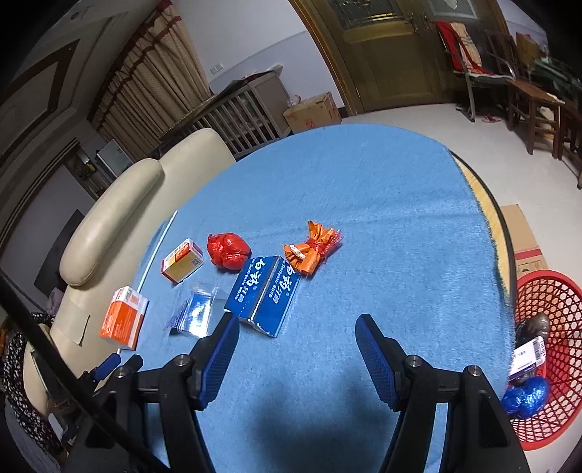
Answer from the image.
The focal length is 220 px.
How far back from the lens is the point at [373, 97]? 1.92 m
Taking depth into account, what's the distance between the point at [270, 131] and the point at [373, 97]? 1.24 m
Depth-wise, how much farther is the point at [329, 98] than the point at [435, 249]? 1.63 m
